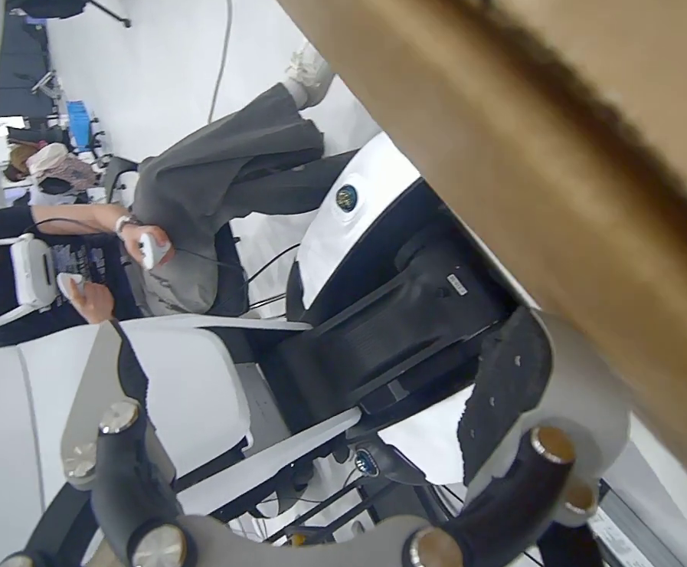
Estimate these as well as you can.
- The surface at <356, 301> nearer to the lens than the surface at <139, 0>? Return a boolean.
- true
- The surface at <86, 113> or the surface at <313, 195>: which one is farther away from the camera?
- the surface at <86, 113>
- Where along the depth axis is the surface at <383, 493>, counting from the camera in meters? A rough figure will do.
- about 1.21 metres
